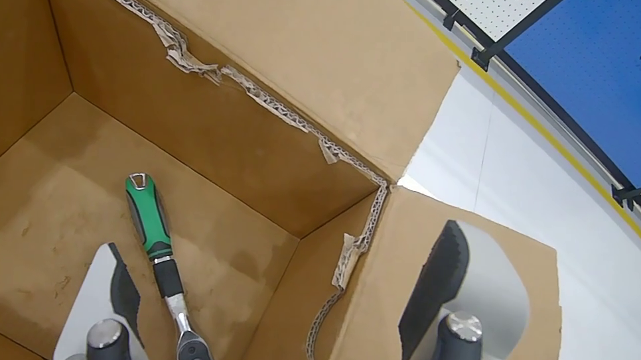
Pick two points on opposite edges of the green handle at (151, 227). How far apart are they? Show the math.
True span ≈ 8.4 cm
Edge pixels: (134, 173), (161, 257)
Span in pixels = √((161 - 134)² + (257 - 173)²) = 88 px
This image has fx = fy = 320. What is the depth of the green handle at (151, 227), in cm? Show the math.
Distance from the camera = focal length × true span / span in pixels = 320 × 8.4 / 88 = 30.5 cm
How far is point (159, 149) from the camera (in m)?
0.333
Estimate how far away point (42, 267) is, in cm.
26.8
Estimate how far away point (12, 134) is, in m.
0.277
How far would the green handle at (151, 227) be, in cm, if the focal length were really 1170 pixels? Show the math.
Distance from the camera = focal length × true span / span in pixels = 1170 × 8.4 / 88 = 111.7 cm
